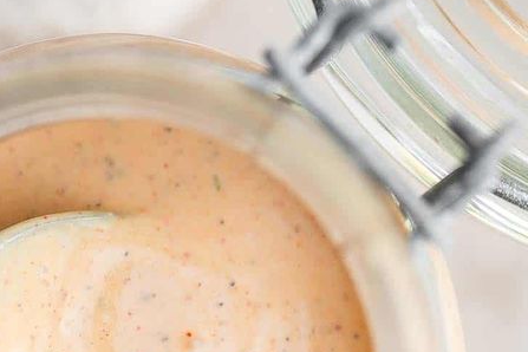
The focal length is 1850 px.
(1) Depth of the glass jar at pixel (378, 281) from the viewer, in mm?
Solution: 220 millimeters
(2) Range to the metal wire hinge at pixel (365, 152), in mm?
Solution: 212 millimeters
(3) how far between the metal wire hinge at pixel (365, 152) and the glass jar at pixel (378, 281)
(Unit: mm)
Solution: 17 millimeters
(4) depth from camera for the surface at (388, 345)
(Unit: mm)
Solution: 222 millimeters
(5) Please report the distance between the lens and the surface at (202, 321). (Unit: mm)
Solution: 229 millimeters
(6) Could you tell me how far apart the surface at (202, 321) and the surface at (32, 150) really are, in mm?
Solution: 30 millimeters
